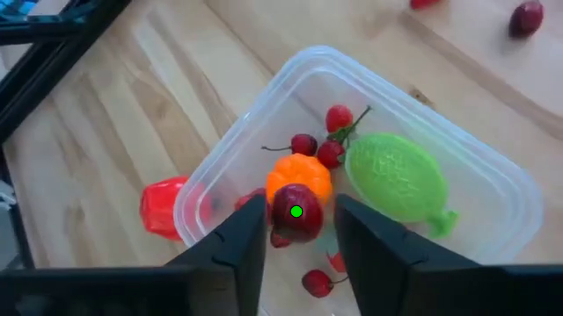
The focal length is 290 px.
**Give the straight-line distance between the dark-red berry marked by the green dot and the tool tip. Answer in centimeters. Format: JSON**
{"estimate_cm": 0.5}

